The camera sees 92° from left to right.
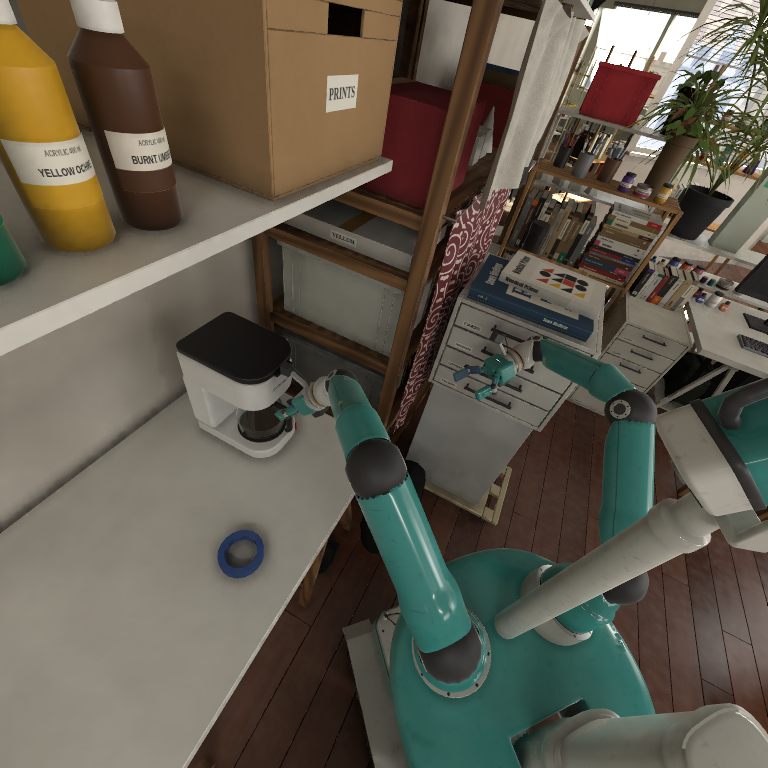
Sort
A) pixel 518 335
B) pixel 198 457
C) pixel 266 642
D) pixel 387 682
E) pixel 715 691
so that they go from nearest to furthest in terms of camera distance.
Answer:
pixel 198 457 < pixel 518 335 < pixel 387 682 < pixel 266 642 < pixel 715 691

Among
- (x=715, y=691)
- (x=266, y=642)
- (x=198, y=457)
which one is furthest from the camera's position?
(x=715, y=691)

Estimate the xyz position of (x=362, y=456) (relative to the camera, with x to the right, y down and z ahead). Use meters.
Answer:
(-0.031, 0.105, 0.535)

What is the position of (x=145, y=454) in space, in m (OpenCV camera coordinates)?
(-0.641, 0.189, 0.992)

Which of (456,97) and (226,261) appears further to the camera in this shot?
(226,261)

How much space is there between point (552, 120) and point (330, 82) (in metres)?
2.404

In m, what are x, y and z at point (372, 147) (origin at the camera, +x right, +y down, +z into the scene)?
(-0.021, -0.430, 0.671)

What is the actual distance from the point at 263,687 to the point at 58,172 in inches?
63.51

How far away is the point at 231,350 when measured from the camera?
0.872m

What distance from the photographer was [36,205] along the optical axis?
1.020 ft

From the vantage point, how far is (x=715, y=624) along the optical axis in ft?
5.649

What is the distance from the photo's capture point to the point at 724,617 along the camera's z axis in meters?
1.752

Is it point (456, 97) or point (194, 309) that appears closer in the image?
point (456, 97)

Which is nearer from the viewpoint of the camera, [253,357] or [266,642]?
[253,357]

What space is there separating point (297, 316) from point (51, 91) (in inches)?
41.18

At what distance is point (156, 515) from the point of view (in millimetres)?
890

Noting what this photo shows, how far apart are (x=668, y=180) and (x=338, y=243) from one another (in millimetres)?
2211

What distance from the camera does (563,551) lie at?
6.065 feet

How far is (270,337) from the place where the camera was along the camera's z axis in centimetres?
92.6

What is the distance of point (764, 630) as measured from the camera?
5.709ft

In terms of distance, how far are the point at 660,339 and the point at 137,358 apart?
99.99 inches

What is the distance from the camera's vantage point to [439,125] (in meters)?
0.777

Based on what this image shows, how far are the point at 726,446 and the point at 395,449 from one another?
367 millimetres
